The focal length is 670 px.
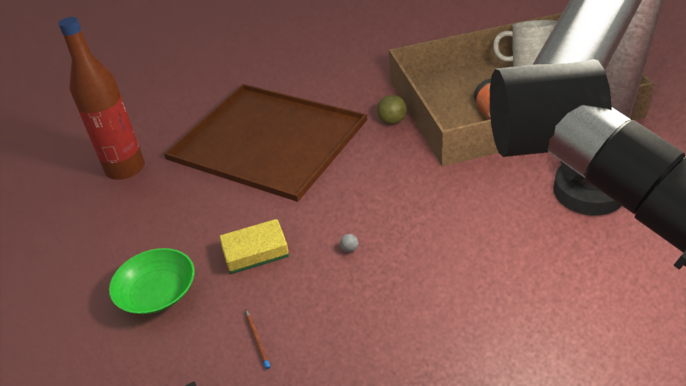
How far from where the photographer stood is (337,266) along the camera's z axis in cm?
103.9

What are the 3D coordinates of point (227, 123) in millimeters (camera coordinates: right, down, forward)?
(-232, -138, 1346)

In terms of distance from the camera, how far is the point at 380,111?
1272mm

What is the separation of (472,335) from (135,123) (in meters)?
0.828

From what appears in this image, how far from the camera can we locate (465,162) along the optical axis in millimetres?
1197

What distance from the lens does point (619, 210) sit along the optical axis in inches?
42.30

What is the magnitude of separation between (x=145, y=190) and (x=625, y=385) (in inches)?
33.04

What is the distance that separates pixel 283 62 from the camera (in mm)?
1511

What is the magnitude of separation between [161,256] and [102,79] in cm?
32.2

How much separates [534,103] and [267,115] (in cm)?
81.5

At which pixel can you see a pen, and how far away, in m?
[257, 341], 0.938 m

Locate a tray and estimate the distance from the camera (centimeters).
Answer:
(268, 140), 129.2 centimeters

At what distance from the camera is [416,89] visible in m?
1.248

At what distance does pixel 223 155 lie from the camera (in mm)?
1268

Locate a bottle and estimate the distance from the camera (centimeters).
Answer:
(101,107), 114.5 centimeters

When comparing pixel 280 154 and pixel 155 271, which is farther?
pixel 280 154

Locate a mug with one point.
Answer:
(525, 40)

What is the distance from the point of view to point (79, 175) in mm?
1268

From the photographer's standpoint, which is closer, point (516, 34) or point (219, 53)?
point (516, 34)

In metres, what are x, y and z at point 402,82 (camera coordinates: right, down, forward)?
(0.117, -0.217, 1.323)

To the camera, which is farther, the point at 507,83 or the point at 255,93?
the point at 255,93
